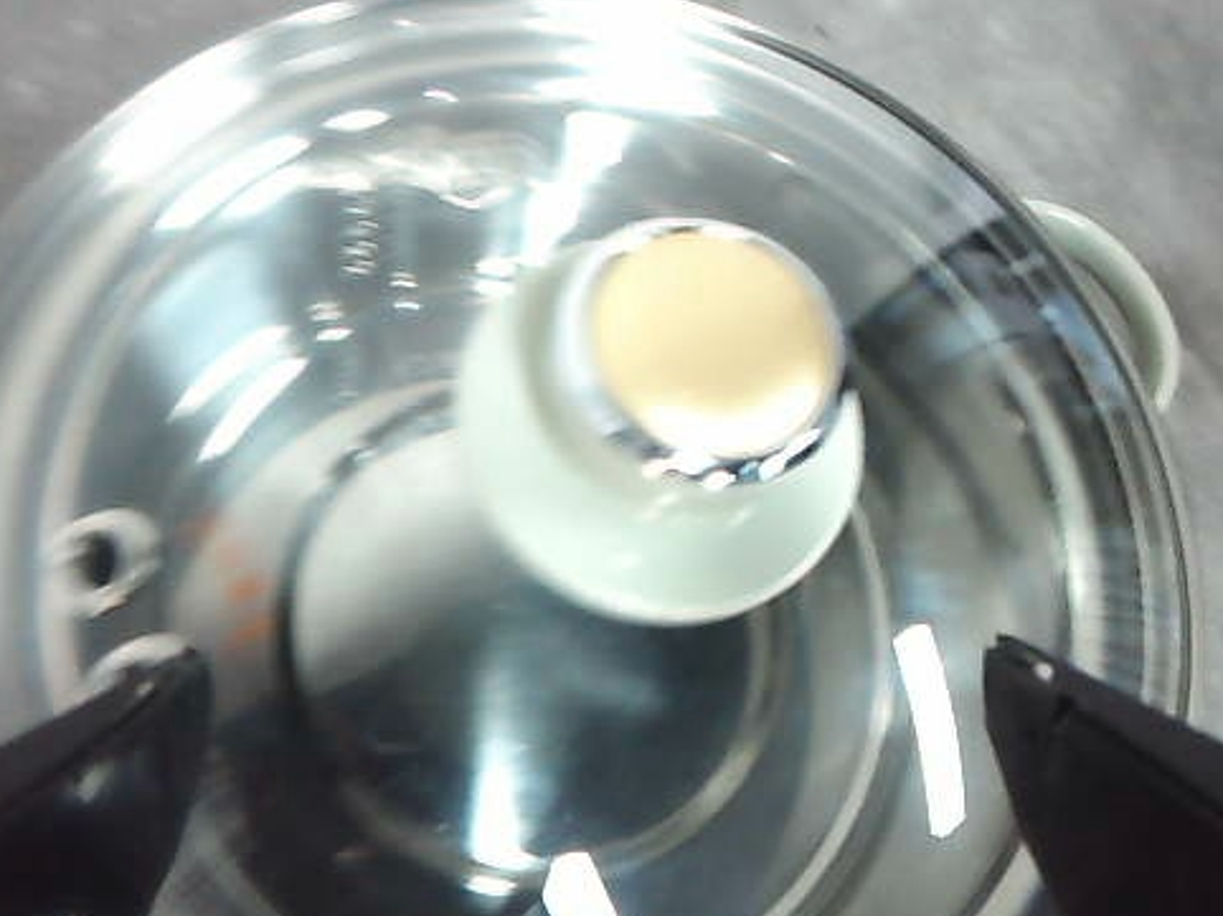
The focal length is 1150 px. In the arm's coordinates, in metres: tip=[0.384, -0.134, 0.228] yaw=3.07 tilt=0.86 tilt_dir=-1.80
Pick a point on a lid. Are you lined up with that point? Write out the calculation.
Lid: pixel (534, 526)
Where the gripper would land if it went straight down: (477, 883)
Error right in the picture ≈ -0.004 m
Error up in the picture ≈ 0.035 m
Picture right, in the arm's axes = (cos(yaw), sin(yaw)) = (cos(3.07), sin(3.07)) = (-0.997, 0.072)
Picture up, in the arm's axes = (-sin(yaw), cos(yaw)) = (-0.072, -0.997)
Move = error right × picture right + error up × picture up = -0.004 × (-0.997, 0.072) + 0.035 × (-0.072, -0.997) = (0.001, -0.035) m
Goal = tip + move = (0.384, -0.134) + (0.001, -0.035) = (0.385, -0.169) m
Distance to move = √(0.001² + (-0.035)²) = 0.035 m
Lined up (within 0.02 m)? 0.035 ≥ 0.02, so no
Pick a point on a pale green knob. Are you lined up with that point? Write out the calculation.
Pale green knob: pixel (714, 359)
Where the gripper would land if it went straight down: (477, 883)
Error right in the picture ≈ 0.019 m
Error up in the picture ≈ 0.054 m
Picture right, in the arm's axes = (cos(yaw), sin(yaw)) = (cos(3.07), sin(3.07)) = (-0.997, 0.072)
Picture up, in the arm's axes = (-sin(yaw), cos(yaw)) = (-0.072, -0.997)
Move = error right × picture right + error up × picture up = 0.019 × (-0.997, 0.072) + 0.054 × (-0.072, -0.997) = (-0.023, -0.052) m
Goal = tip + move = (0.384, -0.134) + (-0.023, -0.052) = (0.361, -0.186) m
Distance to move = √((-0.023)² + (-0.052)²) = 0.057 m
Lined up (within 0.02 m)? 0.057 ≥ 0.02, so no
